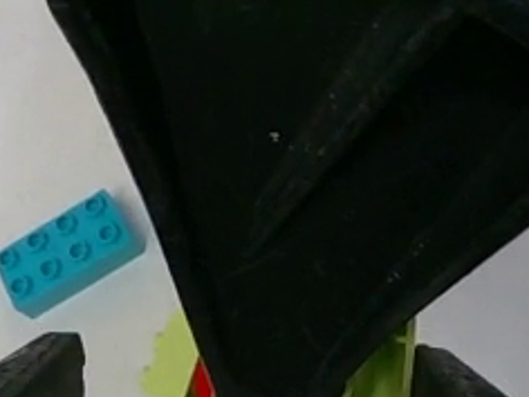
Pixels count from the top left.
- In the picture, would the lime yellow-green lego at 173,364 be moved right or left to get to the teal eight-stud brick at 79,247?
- left
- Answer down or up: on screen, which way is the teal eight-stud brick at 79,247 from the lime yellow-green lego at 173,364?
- up
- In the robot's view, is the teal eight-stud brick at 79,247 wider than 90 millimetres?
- no
